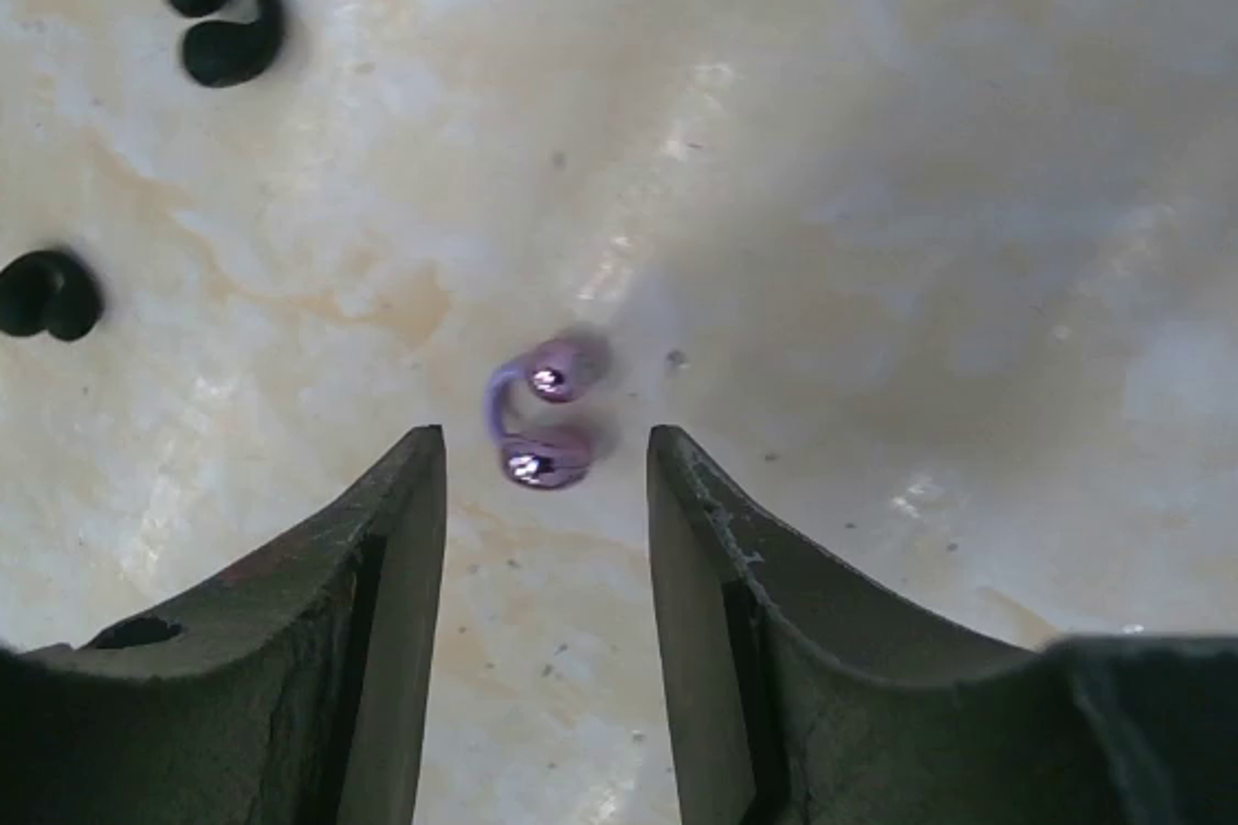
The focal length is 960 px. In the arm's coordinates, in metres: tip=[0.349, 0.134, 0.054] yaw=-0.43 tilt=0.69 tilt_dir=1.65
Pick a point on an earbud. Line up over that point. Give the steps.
Earbud: pixel (548, 452)
Spot straight below the gripper: (632, 363)
Gap right in the picture ≈ -0.016 m
Gap up in the picture ≈ -0.020 m
Picture right, in the arm's axes = (cos(yaw), sin(yaw)) = (cos(-0.43), sin(-0.43)) = (0.909, -0.417)
Picture up, in the arm's axes = (-sin(yaw), cos(yaw)) = (0.417, 0.909)
Move = gap right × picture right + gap up × picture up = -0.016 × (0.909, -0.417) + (-0.020) × (0.417, 0.909) = (-0.023, -0.012) m
Target = tip + move = (0.349, 0.134) + (-0.023, -0.012) = (0.326, 0.122) m
Distance to move = √((-0.023)² + (-0.012)²) = 0.026 m
Lined up before moving (within 0.02 m)? 0.026 ≥ 0.02, so no
